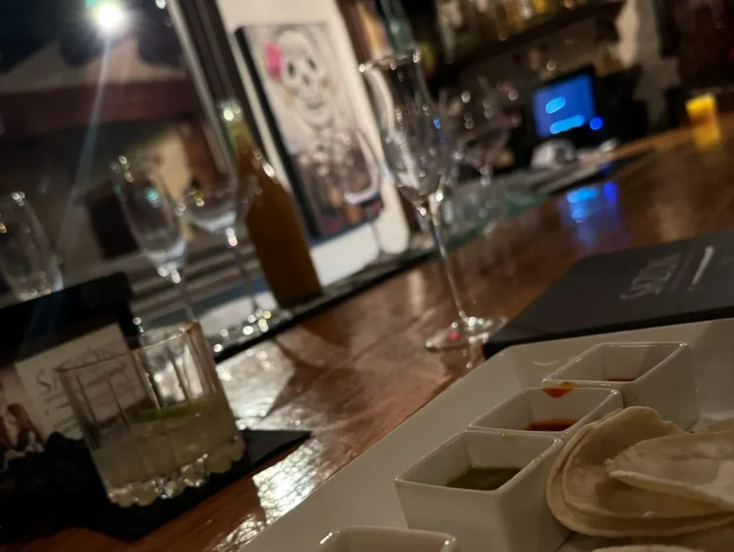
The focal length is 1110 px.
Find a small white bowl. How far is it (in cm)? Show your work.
Pixel: (642, 376)
Endpoints: (563, 365), (695, 388)
Apparent size = √((695 − 563)² + (388 − 365)²) = 134 px
True size ≈ 7.5 cm
Distance = focal length × true size / apparent size = 1110 × 7.5 / 134 = 62.1 cm
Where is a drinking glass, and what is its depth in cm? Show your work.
Pixel: (421, 167)
Endpoints: (391, 57), (467, 341)
Apparent size = √((467 − 391)² + (341 − 57)²) = 294 px
True size ≈ 22.2 cm
Distance = focal length × true size / apparent size = 1110 × 22.2 / 294 = 83.8 cm
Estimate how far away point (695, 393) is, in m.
0.63
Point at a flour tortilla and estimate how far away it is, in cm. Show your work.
Pixel: (614, 492)
Endpoints: (576, 443), (719, 512)
Apparent size = √((719 − 576)² + (512 − 443)²) = 159 px
True size ≈ 7.7 cm
Distance = focal length × true size / apparent size = 1110 × 7.7 / 159 = 53.8 cm
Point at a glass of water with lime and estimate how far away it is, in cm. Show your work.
Pixel: (154, 415)
Endpoints: (119, 353), (192, 485)
Apparent size = √((192 − 119)² + (485 − 353)²) = 151 px
True size ≈ 9.2 cm
Distance = focal length × true size / apparent size = 1110 × 9.2 / 151 = 67.6 cm
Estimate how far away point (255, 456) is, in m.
0.69
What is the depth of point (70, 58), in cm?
167.7
